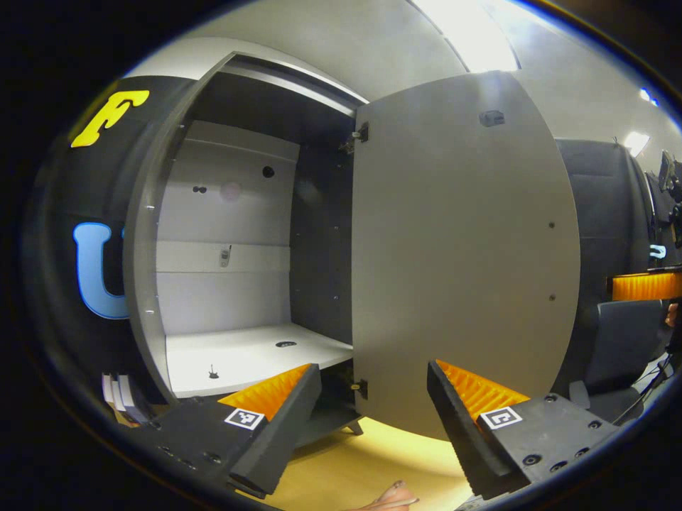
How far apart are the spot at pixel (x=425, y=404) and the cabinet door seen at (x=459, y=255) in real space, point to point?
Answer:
Straight line: 0.297 m.
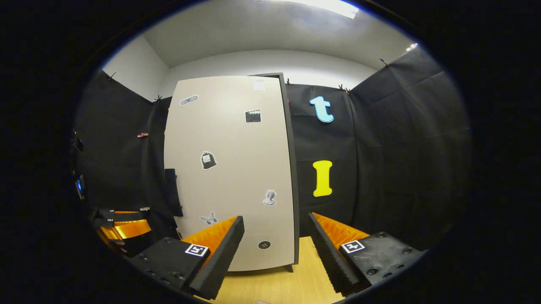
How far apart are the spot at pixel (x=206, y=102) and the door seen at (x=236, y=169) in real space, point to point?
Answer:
Straight line: 0.227 m.
